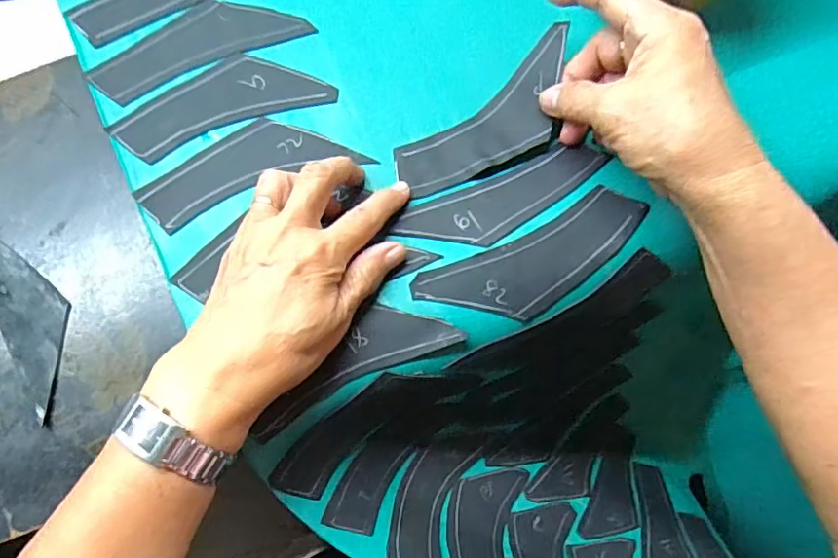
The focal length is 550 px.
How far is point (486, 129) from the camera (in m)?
0.34
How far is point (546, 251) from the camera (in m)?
0.32
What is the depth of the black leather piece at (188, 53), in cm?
35.4
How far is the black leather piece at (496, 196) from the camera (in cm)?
33.5
